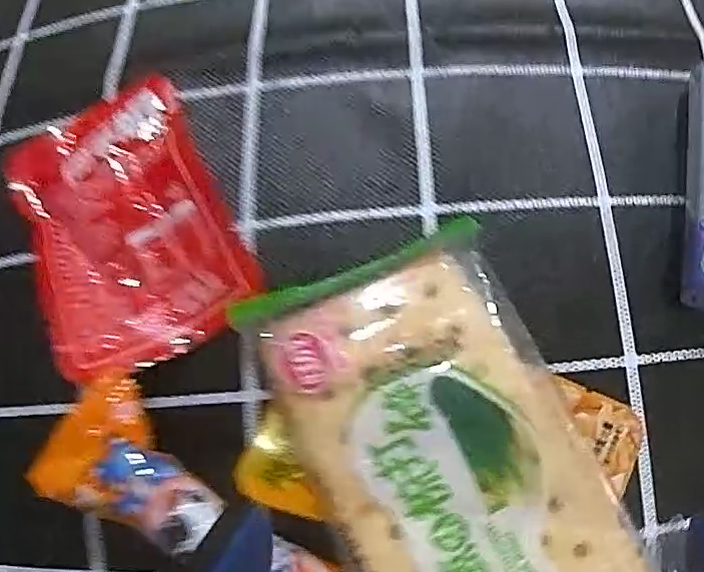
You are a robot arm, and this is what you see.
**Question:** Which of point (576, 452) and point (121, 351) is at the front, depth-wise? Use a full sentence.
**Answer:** Looking at point (576, 452) and point (121, 351), the camera sits closer to point (576, 452).

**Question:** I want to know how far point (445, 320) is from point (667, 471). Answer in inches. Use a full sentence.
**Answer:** The distance separating point (445, 320) and point (667, 471) is roughly 2.9in.

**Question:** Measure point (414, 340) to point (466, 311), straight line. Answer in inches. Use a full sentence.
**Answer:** A straight line from point (414, 340) to point (466, 311) would be 0.6in long.

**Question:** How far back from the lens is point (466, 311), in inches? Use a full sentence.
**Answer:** Along the camera's viewing axis, point (466, 311) is 5.6in out.

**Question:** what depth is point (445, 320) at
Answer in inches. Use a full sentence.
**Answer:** The camera sees point (445, 320) at a depth of 5.6in.

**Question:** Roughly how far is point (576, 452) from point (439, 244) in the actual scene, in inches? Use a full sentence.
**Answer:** Going straight from point (576, 452) to point (439, 244) covers 2.5in.

